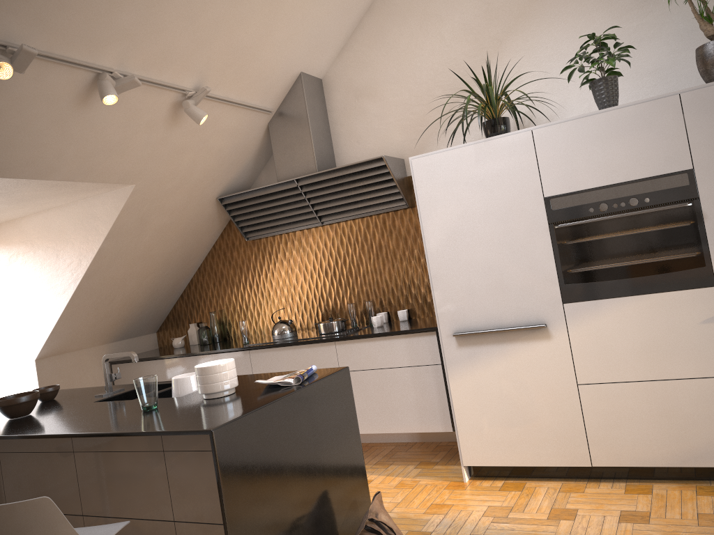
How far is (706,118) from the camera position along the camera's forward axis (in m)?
3.06

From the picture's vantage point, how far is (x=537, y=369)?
349cm

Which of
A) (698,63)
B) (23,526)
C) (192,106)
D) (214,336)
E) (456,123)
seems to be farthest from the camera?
(214,336)

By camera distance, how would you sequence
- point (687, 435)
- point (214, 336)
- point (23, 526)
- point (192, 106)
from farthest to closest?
point (214, 336)
point (192, 106)
point (687, 435)
point (23, 526)

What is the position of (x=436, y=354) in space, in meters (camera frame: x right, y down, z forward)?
(0.51, 0.73, 3.96)

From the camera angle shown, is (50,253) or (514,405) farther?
(50,253)

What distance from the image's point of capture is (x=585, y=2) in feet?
13.2

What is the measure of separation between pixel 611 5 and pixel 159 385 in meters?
3.64

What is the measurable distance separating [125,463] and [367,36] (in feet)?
11.3

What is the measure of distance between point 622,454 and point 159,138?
337cm

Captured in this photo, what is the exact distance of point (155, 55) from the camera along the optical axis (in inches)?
141

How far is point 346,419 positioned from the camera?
9.58 ft

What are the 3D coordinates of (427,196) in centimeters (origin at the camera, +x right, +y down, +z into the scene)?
(43, -27, 375)

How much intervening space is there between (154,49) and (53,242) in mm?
1927

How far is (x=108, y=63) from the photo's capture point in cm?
337

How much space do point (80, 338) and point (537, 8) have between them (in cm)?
431

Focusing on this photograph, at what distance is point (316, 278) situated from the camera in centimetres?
506

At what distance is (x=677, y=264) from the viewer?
3145 millimetres

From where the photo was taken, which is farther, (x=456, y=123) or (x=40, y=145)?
(x=456, y=123)

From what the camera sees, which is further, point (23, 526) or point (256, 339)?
point (256, 339)

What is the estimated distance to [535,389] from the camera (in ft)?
11.5

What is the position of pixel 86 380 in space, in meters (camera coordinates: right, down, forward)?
(-2.27, 1.16, 5.17)

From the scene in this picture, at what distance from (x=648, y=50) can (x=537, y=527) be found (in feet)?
9.48
